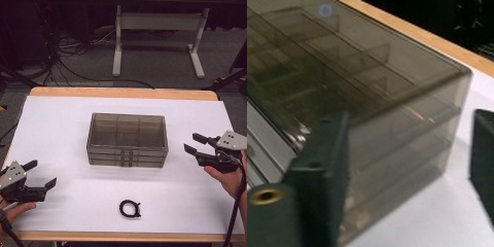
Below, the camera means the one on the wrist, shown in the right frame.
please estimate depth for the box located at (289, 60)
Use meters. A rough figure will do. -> 0.28 m
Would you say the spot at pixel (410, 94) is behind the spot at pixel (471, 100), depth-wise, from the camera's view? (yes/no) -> no
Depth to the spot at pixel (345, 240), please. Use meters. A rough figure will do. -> 0.23 m
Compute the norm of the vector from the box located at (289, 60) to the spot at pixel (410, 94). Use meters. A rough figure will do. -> 0.13 m
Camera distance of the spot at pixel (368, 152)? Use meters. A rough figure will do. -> 0.19 m
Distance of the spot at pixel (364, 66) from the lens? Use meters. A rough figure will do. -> 0.27 m
